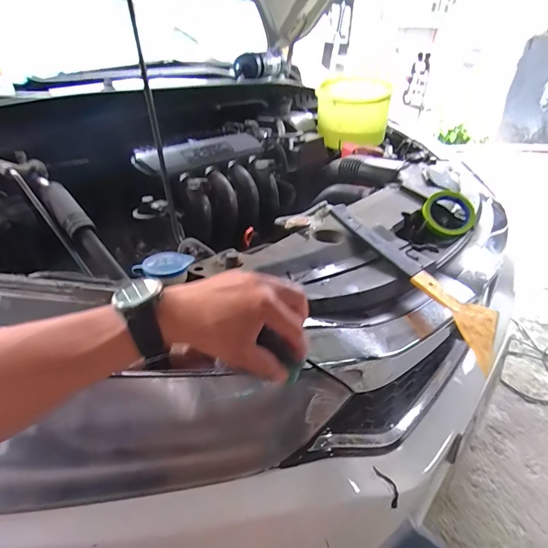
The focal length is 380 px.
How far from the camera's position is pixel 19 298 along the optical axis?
43.8 centimetres

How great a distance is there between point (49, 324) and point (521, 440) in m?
1.411

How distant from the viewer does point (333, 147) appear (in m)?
1.227

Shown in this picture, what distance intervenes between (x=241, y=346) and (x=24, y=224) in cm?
51.2

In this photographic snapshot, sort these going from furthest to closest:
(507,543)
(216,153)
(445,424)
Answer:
(507,543) → (216,153) → (445,424)

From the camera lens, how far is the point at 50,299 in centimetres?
44.4

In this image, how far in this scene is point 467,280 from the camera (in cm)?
65.3

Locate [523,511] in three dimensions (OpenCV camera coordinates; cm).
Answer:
(68.7, 65.3, 105.4)

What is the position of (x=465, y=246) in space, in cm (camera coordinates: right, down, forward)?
(36.6, -5.2, 73.1)

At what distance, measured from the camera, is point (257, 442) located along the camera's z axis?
46.7 centimetres

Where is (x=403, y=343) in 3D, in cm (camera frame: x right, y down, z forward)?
(17.4, 9.4, 51.5)

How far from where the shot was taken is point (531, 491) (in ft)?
3.615

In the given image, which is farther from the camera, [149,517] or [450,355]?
[450,355]

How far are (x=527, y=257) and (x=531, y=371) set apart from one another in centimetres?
110.5

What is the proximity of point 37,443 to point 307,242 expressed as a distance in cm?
42.7

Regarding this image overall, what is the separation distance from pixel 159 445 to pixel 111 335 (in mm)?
179

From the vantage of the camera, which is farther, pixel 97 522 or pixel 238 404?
pixel 238 404

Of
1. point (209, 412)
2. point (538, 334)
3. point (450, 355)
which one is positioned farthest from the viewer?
point (538, 334)

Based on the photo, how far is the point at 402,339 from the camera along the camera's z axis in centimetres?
51.8

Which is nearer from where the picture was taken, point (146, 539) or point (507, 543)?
point (146, 539)

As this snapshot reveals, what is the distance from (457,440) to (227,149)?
2.421 ft

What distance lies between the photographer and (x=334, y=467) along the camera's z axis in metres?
0.484

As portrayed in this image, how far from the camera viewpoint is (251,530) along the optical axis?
1.436 ft
